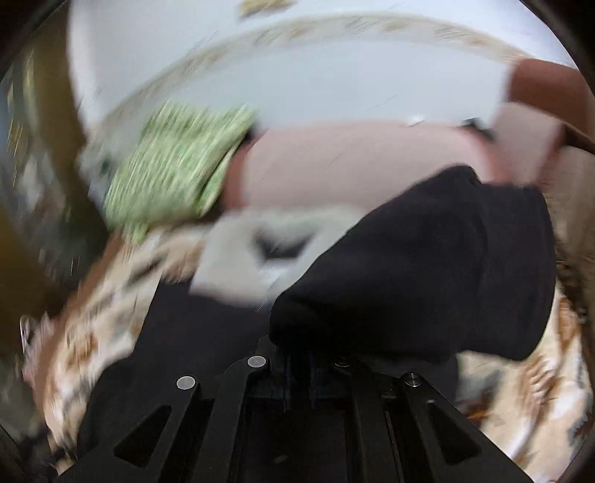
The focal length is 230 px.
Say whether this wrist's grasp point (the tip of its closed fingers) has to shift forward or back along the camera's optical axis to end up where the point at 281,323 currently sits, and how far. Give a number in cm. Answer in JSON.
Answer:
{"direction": "back", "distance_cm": 3.8}

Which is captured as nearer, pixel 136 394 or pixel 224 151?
pixel 136 394

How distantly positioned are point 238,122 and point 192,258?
43.9 centimetres

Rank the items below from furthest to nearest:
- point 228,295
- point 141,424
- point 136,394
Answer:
point 228,295 > point 136,394 > point 141,424

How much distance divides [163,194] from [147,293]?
25.2cm

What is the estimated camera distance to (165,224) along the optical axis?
0.61 metres

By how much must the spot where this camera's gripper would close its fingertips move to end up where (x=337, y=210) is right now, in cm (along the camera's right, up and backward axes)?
(7.9, 12.0, -27.9)

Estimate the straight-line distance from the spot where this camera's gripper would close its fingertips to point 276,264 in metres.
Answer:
0.30

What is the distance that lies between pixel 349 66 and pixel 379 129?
250mm

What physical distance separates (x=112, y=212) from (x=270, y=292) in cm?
67.0

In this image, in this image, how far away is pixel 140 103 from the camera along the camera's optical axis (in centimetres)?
66.6

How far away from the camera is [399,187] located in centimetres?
46.4

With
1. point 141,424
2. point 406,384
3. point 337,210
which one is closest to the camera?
point 141,424

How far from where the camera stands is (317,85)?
1.890ft

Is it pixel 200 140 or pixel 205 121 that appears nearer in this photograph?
pixel 200 140

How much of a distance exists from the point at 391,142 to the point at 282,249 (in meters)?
0.38

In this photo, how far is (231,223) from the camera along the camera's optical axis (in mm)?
457

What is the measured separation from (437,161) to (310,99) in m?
0.44

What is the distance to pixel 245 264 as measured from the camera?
1.329ft

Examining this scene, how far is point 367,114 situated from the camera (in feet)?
1.99

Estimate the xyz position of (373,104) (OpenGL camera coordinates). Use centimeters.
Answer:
(25.5, 48.4, -57.9)

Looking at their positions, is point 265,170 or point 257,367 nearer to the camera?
point 257,367

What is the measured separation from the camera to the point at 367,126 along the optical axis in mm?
568

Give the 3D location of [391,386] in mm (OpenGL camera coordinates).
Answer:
(35, -47, -67)

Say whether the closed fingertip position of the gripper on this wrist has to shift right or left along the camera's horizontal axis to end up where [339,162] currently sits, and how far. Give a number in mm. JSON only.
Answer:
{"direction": "right", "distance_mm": 107}

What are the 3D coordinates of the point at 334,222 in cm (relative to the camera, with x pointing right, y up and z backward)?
(7.1, 5.9, -39.3)

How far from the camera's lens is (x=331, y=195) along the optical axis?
50.5 cm
